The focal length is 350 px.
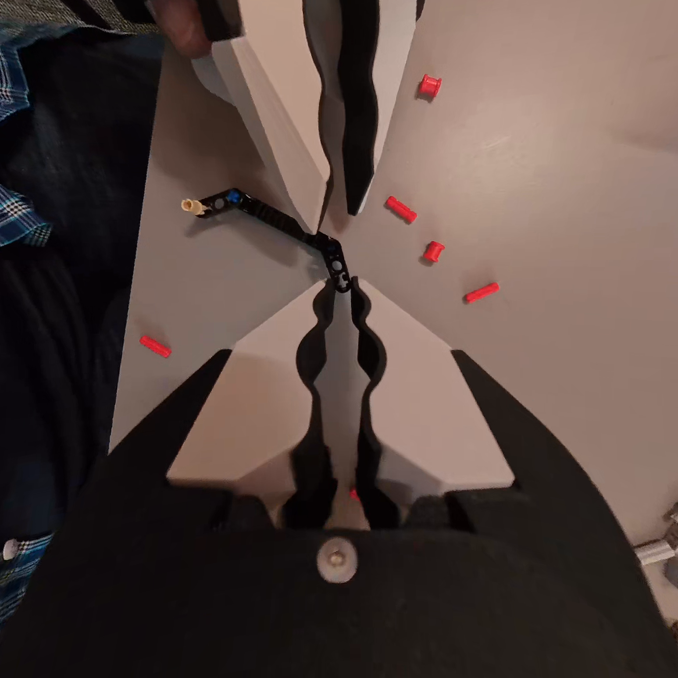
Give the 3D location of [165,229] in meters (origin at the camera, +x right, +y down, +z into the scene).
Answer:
(-0.083, -0.053, 0.167)

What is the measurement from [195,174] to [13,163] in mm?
172

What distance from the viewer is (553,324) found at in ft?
0.56

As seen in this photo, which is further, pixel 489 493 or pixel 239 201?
pixel 239 201

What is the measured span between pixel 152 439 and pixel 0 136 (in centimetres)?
29.0

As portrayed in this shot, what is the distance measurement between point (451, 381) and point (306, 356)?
38 mm

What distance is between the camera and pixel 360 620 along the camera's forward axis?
4.6 cm

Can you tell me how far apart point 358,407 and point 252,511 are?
4.87 inches

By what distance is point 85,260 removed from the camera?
26.9 cm

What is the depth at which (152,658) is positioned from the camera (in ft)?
0.14

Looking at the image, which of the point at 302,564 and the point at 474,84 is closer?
the point at 302,564

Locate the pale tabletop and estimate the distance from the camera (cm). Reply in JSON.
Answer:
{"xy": [558, 122], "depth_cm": 15.3}

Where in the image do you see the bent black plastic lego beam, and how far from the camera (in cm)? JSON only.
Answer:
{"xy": [333, 254], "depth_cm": 15.8}

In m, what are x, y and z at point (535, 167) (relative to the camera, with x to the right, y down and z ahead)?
(0.091, -0.079, 0.157)

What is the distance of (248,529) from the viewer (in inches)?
2.28

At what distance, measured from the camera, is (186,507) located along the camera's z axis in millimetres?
62

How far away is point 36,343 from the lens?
0.736 feet

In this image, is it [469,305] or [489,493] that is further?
[469,305]

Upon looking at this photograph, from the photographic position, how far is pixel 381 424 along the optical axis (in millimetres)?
75
